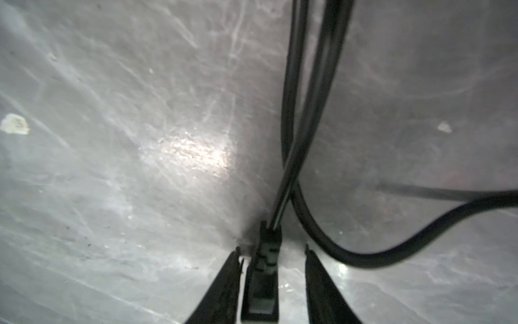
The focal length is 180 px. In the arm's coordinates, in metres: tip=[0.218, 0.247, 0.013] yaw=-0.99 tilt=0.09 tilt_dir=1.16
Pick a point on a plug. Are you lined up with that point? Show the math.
Plug: at (261, 280)
Where the gripper would land: (268, 252)
Offset right in the image ≈ -0.002 m
Offset up in the image ≈ 0.011 m, ignoring height (the point only appears below the landing spot because of the viewpoint)
Image right, in the arm's axes = (cos(yaw), sin(yaw)) = (cos(-0.99), sin(-0.99)) = (0.549, -0.836)
Image up, in the arm's axes = (-sin(yaw), cos(yaw)) = (0.836, 0.549)
Move = offset right × image right + offset up × image up = -0.002 × (0.549, -0.836) + 0.011 × (0.836, 0.549) = (0.008, 0.008) m
Goal = tip + move = (0.218, 0.247) + (0.008, 0.008) = (0.226, 0.255) m
Length of the move = √(0.008² + 0.008²) = 0.011 m
Lined up (within 0.02 m)? 0.011 < 0.02, so yes
